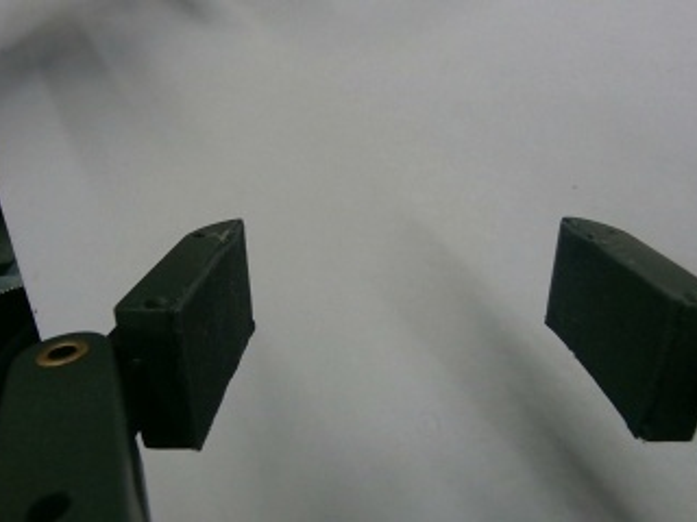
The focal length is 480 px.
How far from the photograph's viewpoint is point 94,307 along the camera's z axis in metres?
0.201

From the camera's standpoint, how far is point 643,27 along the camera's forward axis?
176 mm

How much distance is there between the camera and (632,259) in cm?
7.7

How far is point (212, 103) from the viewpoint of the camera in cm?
24.4

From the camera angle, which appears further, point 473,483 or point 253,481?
point 253,481

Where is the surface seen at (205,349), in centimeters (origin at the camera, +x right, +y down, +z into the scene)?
(-2.4, 1.5, 7.9)

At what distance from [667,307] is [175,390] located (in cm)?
7.4

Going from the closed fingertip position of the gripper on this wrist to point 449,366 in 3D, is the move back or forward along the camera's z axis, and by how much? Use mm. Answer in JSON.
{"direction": "forward", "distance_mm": 27}

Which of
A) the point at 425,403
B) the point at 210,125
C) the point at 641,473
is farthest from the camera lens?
the point at 210,125

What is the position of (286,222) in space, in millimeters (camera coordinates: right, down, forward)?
(-24, -15, 188)

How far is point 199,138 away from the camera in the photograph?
0.765 feet

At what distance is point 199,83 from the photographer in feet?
0.841

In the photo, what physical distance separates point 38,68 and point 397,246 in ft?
1.017

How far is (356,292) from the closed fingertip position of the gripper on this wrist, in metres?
0.051

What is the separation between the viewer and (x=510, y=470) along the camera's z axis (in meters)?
0.120

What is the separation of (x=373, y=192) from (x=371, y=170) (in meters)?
0.011

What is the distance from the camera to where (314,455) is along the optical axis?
5.50 inches

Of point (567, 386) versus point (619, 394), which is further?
point (567, 386)

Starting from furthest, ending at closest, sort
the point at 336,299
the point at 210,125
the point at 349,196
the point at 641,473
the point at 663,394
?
the point at 210,125, the point at 349,196, the point at 336,299, the point at 641,473, the point at 663,394

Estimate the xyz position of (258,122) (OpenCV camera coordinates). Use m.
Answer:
(-0.042, -0.065, 0.224)

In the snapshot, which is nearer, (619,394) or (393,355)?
(619,394)

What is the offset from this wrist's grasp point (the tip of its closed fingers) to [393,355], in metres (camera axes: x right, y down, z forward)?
(0.001, 0.023, 0.035)

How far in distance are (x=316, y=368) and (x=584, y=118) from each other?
5.04 inches

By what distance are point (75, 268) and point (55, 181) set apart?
0.069 metres

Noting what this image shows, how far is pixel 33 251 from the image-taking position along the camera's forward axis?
0.233m

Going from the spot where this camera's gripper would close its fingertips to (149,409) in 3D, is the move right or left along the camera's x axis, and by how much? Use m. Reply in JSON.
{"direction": "left", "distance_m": 0.044}

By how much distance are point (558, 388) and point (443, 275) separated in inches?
1.92
